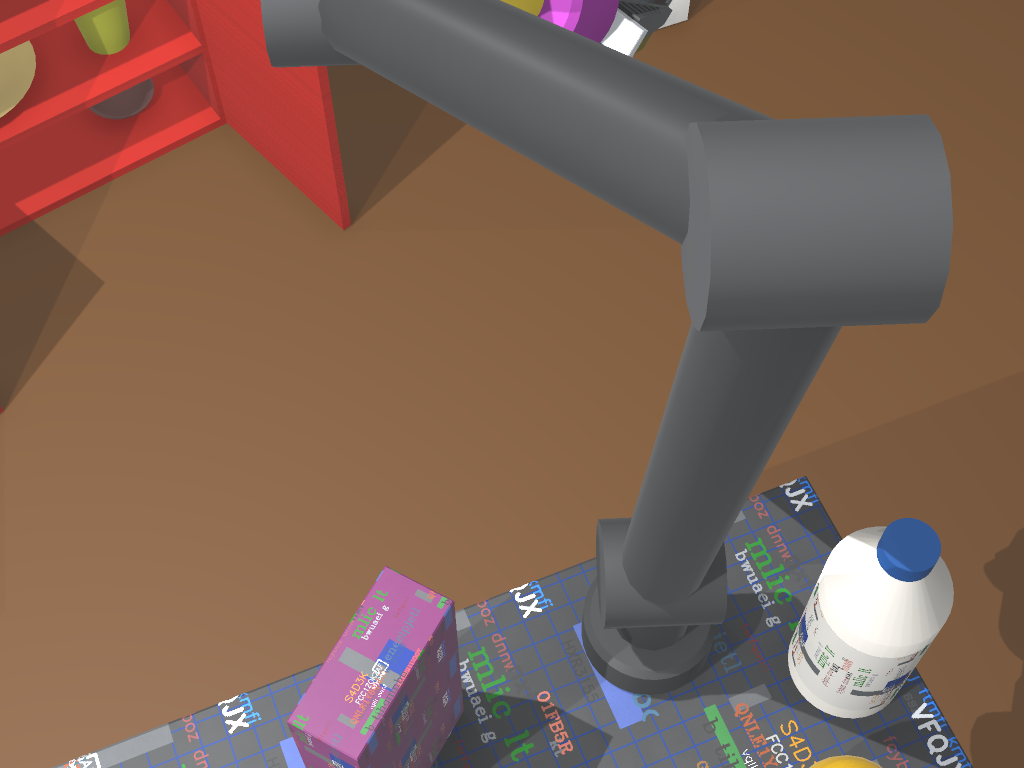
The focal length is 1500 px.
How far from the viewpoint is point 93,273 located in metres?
2.066

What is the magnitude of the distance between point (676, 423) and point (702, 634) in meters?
0.340

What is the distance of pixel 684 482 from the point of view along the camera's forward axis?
2.021ft

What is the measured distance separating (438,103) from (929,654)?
1.399m

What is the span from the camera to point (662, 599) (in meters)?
0.801

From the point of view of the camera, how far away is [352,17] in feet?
1.967

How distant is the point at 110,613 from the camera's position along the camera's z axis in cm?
181.6

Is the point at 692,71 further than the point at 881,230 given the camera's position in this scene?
Yes

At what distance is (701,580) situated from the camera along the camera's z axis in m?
0.790

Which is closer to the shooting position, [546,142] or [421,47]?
[546,142]

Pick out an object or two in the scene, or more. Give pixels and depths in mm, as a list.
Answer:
- box [385,683]: 727 mm

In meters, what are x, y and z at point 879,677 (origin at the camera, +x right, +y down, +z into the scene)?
(0.204, 0.163, 0.834)

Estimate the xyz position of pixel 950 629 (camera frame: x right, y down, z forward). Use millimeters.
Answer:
(528, 295, 1806)

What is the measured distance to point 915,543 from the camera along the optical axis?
76.4cm

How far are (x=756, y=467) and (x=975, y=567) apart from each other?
4.441 ft

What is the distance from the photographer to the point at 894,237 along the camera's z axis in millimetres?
408

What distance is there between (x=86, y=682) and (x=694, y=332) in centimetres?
143.0

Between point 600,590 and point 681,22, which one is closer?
point 600,590
